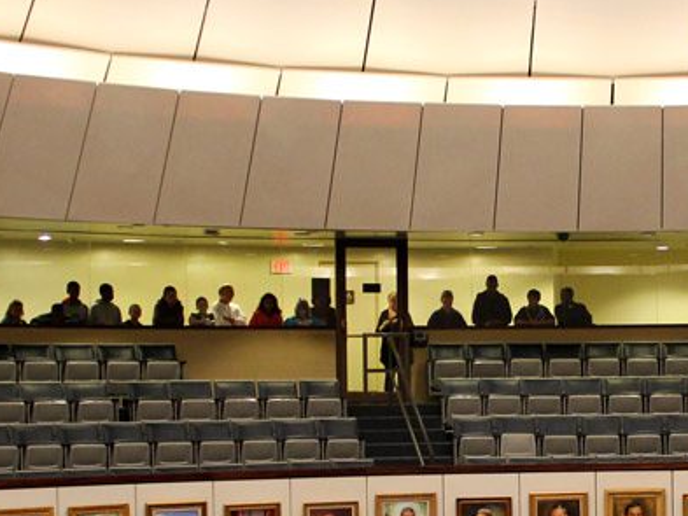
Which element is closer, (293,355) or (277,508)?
(277,508)

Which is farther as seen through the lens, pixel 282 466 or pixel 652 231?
pixel 652 231

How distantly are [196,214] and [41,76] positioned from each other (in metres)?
2.74

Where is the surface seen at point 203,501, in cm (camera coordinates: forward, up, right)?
(1938, -268, -154)

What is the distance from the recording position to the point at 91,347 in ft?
74.9

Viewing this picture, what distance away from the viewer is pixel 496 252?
25.3 meters

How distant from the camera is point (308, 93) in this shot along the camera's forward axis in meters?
25.3

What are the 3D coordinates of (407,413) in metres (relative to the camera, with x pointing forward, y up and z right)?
(22.61, -2.01, 0.82)

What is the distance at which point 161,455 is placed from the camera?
20176 mm

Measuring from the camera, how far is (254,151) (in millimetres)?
23706

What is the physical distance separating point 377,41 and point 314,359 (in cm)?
470

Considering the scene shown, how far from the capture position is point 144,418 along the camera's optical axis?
68.7 feet

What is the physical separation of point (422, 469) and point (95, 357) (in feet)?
16.6

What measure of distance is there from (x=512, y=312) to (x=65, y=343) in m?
6.42

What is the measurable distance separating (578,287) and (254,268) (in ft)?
15.5

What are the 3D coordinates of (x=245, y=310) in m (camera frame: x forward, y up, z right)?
(24.60, -0.74, -1.37)

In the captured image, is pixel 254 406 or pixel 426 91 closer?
pixel 254 406

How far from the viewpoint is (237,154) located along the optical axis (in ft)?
77.6

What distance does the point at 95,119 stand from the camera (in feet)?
75.0

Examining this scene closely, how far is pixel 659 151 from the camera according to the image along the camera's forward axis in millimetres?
24110

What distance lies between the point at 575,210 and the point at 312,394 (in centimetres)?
467
